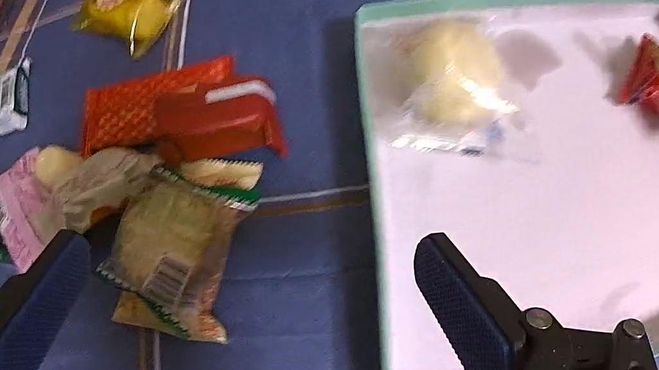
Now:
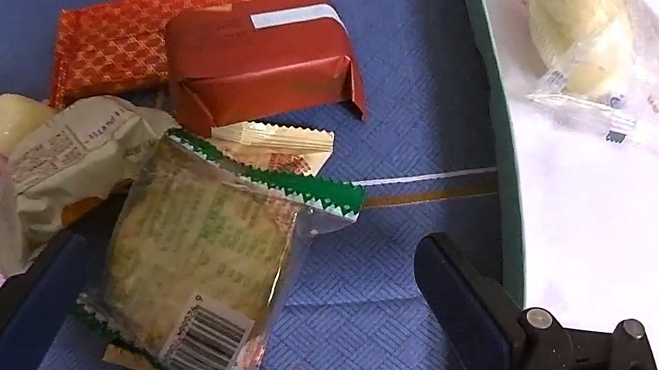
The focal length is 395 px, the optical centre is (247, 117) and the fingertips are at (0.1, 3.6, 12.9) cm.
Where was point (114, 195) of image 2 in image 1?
[123, 205]
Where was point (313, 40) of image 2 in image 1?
[244, 107]
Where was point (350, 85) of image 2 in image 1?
[266, 134]
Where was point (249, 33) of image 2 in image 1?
[203, 105]
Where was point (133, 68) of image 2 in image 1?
[137, 129]
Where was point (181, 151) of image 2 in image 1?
[161, 176]
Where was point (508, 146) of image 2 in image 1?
[370, 166]
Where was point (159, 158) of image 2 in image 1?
[149, 180]
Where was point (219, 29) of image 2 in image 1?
[185, 103]
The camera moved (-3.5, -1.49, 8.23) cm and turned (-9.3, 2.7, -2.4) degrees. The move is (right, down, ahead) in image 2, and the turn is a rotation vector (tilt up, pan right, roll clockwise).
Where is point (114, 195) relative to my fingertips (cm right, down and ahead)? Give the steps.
In image 1: (123, 205)
Lens distortion: small
Without the rotation = (123, 205) rotated by (9.3, -2.7, 2.4) degrees = (103, 135)
Parallax in y = 135 - 195 = -60 px
Pixels from centre = 135 - 117 = 18 px
Depth = (focal length * move down - pixels from centre * move ahead) / parallax = (395 * (-1.49) - 18 * 8.23) / (-60) = (-588.55 - 148.14) / (-60) = -736.69 / (-60) = 12.3 cm
Right of the camera ~ -4.4 cm
Down from the camera ~ 2.6 cm
From the fingertips = (right, down, depth) - fingertips = (-4.4, 2.6, 12.3) - (0.1, 3.6, 12.9) = (-4.5, -1.0, -0.6) cm
Between the fingers? maybe
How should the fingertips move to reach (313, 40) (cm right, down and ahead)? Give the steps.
In image 1: (244, 107)
Lens distortion: small
Without the rotation = (244, 107) rotated by (9.3, -2.7, 2.4) degrees = (227, 41)
Parallax in x = 227 - 313 = -86 px
Pixels from centre = 227 - 247 = -20 px
Depth = (focal length * move right - pixels from centre * move ahead) / parallax = (395 * (-3.5) - (-20) * 8.23) / (-86) = (-1382.5 - (-164.6)) / (-86) = -1217.9 / (-86) = 14.2 cm
Right of the camera = (x - centre x) * depth / focal length = (313 - 247) * 14.2 / 395 = 2.4 cm
Down from the camera = (y - centre y) * depth / focal length = (40 - 117) * 14.2 / 395 = -2.8 cm
From the fingertips = (right, down, depth) - fingertips = (2.4, -2.8, 14.2) - (0.1, 3.6, 12.9) = (2.3, -6.4, 1.3) cm
Between the fingers? no
